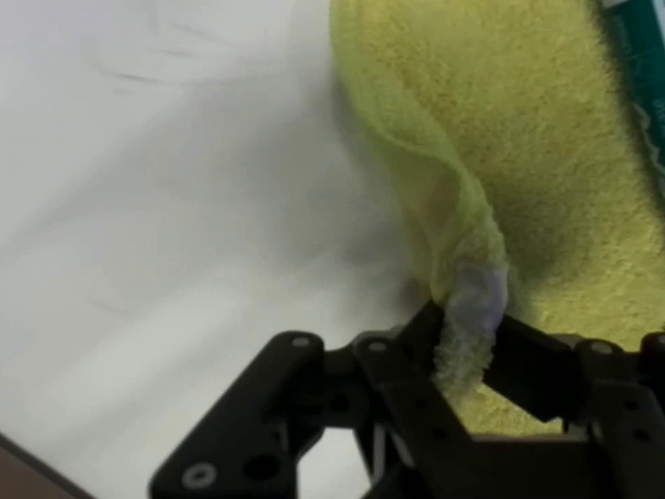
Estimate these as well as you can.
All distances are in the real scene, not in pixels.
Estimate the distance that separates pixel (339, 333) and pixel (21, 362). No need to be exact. Roughly 12 centimeters.
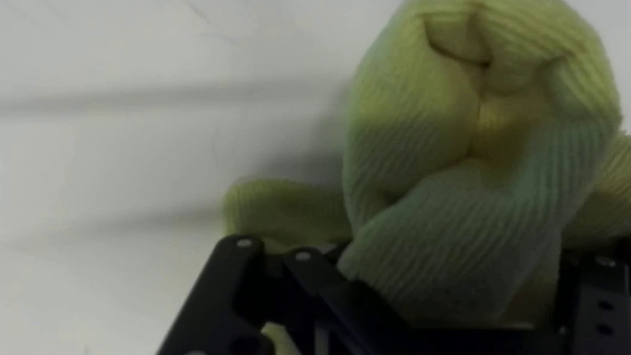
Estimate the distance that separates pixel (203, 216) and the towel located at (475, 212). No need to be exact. Roughly 10 centimeters.
